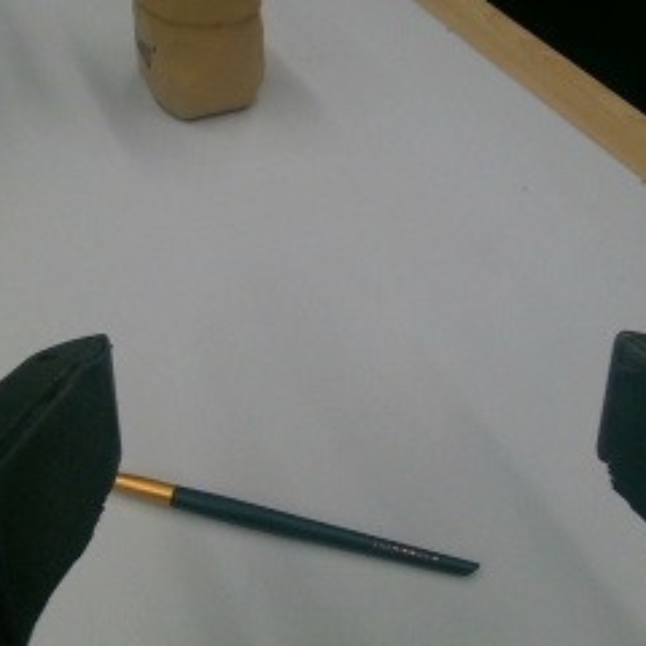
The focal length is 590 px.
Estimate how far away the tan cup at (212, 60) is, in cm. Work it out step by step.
Actual span ≈ 6.9 cm
Opposite edges: (141, 60), (262, 60)
Span in pixels = 262 − 141 = 121 px
Depth = focal length × actual span / span in pixels = 590 × 6.9 / 121 = 33.6 cm
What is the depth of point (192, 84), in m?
0.330
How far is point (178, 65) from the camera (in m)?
0.323
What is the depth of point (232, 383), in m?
0.242
